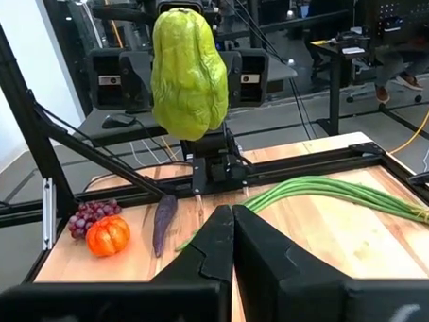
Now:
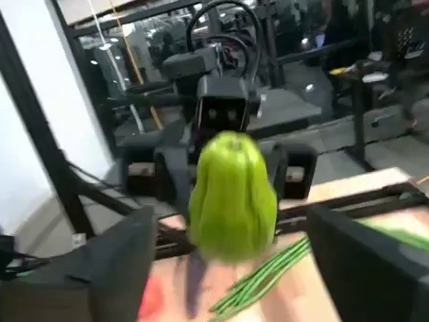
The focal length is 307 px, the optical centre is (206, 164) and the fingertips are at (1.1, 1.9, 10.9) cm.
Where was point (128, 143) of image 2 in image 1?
[94, 53]
